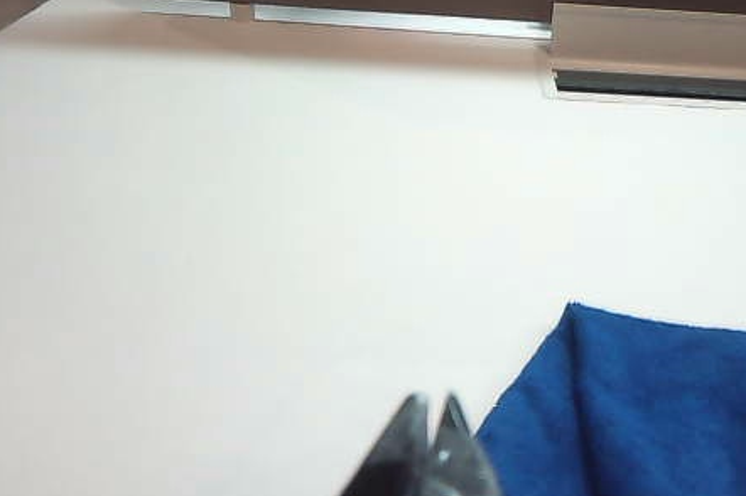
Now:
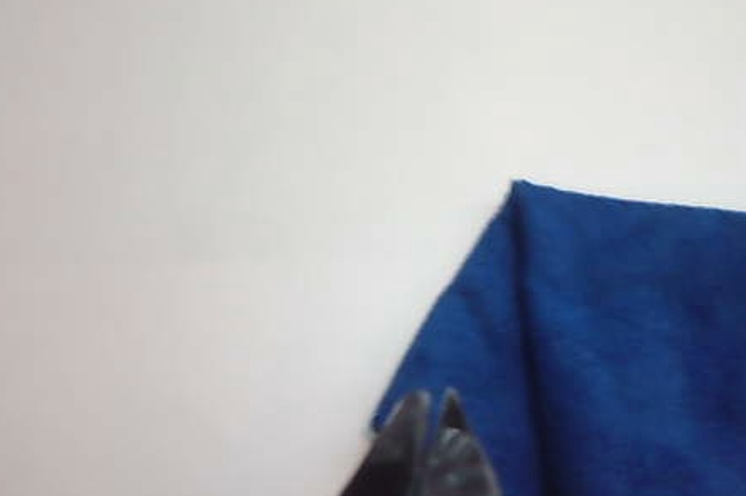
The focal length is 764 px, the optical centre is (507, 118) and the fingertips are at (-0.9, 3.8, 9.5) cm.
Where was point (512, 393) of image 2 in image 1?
[570, 477]
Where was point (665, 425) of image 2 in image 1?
out of view
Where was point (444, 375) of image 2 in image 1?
[510, 453]
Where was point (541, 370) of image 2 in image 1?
[596, 453]
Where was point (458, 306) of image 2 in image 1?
[521, 400]
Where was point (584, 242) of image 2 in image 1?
[634, 352]
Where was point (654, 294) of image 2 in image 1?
[700, 401]
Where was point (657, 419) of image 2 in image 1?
out of view
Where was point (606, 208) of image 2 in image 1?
[653, 328]
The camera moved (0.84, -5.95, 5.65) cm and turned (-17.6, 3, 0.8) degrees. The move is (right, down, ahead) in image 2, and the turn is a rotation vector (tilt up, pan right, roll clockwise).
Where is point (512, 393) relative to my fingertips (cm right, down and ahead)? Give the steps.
Match in image 1: (570, 477)
Lens distortion: small
Corrected for the turn = (570, 477) rotated by (17.6, -3, -0.8) degrees = (529, 218)
Disparity in y = 218 − 393 = -175 px
Pixels from centre = 218 − 118 = 100 px
Depth = (focal length × move down − pixels from centre × move ahead) ÷ disparity = (764 × (-5.95) − 100 × 5.65) ÷ (-175) = (-4545.8 − 565) ÷ (-175) = -5110.8 ÷ (-175) = 29.2 cm
Right of the camera = (x − centre x) × depth ÷ focal length = (512 − 507) × 29.2 ÷ 764 = 0.2 cm
Down from the camera = (y − centre y) × depth ÷ focal length = (393 − 118) × 29.2 ÷ 764 = 10.5 cm
Offset = (right, down, depth) − fingertips = (0.2, 10.5, 29.2) − (-0.9, 3.8, 9.5) = (1.1, 6.7, 19.7) cm
Between the fingers? no
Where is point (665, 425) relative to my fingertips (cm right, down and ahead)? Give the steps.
Match in image 1: out of view, so can't triangulate
Depth ≈ 27.7 cm
Right of the camera = (x − centre x) × depth ÷ focal length = (665 − 507) × 27.7 ÷ 764 = 5.7 cm
Down from the camera = (y − centre y) × depth ÷ focal length = (425 − 118) × 27.7 ÷ 764 = 11.1 cm
Offset = (right, down, depth) − fingertips = (5.7, 11.1, 27.7) − (-0.9, 3.8, 9.5) = (6.6, 7.3, 18.2) cm
Between the fingers? no
